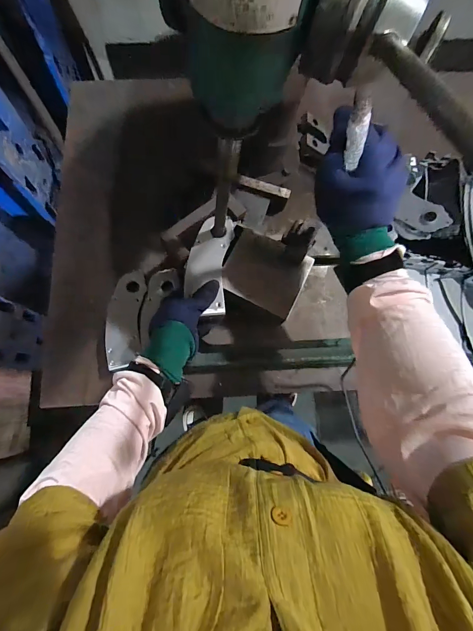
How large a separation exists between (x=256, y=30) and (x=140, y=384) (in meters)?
0.356

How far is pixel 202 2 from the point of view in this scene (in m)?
0.174

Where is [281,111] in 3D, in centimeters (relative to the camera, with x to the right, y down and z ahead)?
(7.8, -37.2, 55.3)

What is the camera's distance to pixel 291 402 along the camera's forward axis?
1.281m

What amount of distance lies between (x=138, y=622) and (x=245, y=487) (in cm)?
10.5

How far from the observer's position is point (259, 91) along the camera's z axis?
0.777 feet

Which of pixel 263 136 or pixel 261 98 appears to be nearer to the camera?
pixel 261 98

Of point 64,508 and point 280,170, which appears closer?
point 64,508

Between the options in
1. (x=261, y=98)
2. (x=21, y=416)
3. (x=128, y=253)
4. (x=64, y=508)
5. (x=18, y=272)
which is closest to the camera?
(x=261, y=98)

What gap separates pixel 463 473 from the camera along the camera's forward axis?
26.1cm

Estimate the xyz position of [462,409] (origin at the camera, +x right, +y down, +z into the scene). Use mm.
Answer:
(186, 76, 292)

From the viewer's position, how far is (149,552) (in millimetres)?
215

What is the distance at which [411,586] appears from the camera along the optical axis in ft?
0.650

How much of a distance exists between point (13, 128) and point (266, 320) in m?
0.703

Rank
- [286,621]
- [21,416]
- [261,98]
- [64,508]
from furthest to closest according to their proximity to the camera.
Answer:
1. [21,416]
2. [64,508]
3. [261,98]
4. [286,621]

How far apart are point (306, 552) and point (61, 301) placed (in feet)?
1.885

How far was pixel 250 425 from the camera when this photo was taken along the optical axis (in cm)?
42.8

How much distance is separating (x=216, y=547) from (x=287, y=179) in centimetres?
59.3

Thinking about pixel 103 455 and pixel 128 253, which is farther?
pixel 128 253

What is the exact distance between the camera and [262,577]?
200 millimetres

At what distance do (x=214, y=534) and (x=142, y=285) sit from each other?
0.445m

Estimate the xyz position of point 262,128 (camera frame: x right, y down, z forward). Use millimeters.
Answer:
(47, -353, 570)

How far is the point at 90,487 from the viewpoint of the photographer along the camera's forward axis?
0.331 meters
